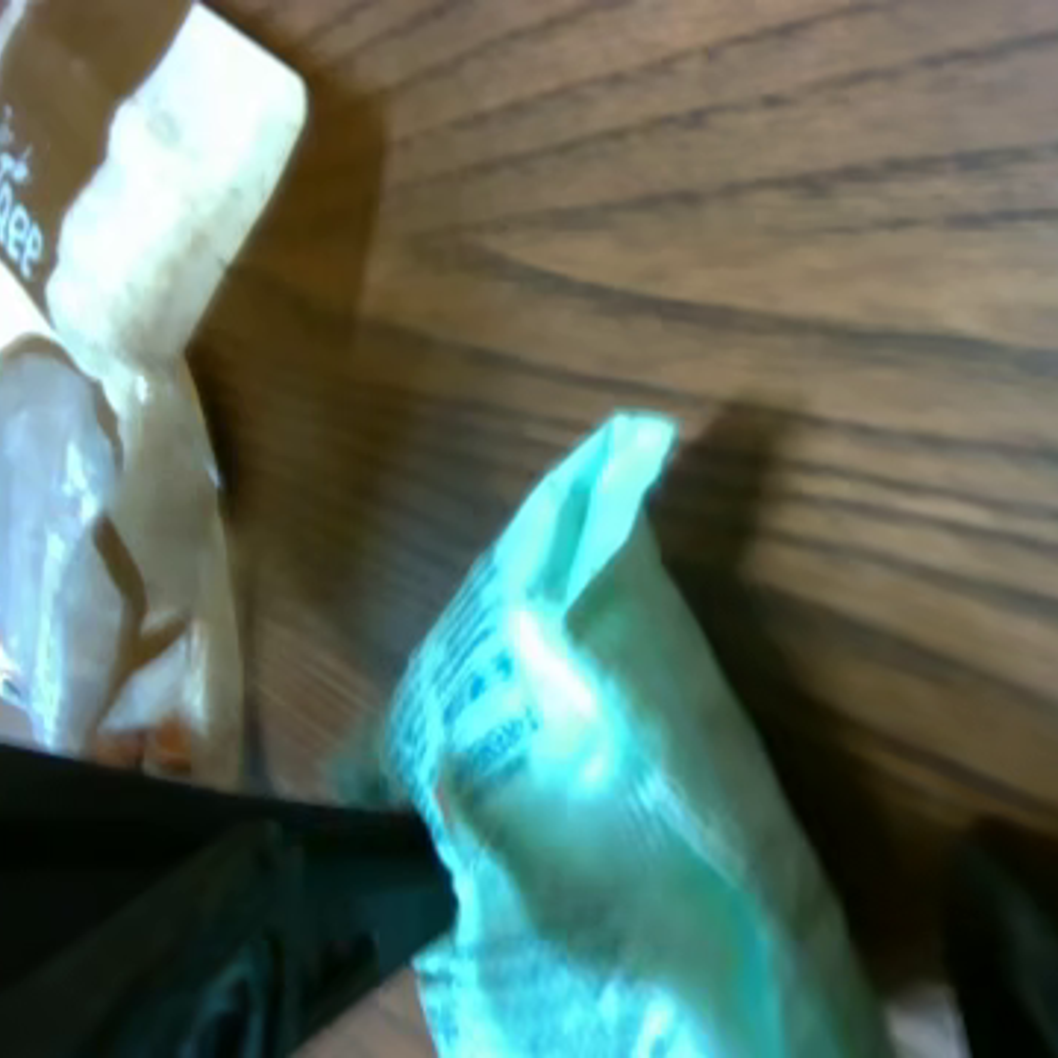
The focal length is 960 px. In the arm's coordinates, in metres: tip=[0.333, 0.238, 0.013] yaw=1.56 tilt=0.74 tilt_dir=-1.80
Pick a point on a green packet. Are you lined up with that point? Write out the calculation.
Green packet: pixel (645, 941)
Spot straight below the gripper: (665, 862)
Offset right in the picture ≈ -0.001 m
Offset up in the picture ≈ -0.010 m
Picture right, in the arm's axes = (cos(yaw), sin(yaw)) = (cos(1.56), sin(1.56)) = (0.011, 1.000)
Picture up, in the arm's axes = (-sin(yaw), cos(yaw)) = (-1.000, 0.011)
Move = offset right * picture right + offset up * picture up = -0.001 * (0.011, 1.000) + (-0.010) * (-1.000, 0.011) = (0.010, -0.001) m
Target = tip + move = (0.333, 0.238) + (0.010, -0.001) = (0.343, 0.237) m
Length of the move = sqrt(0.010^2 + (-0.001)^2) = 0.010 m
Lined up (within 0.02 m)? 0.010 < 0.02, so yes
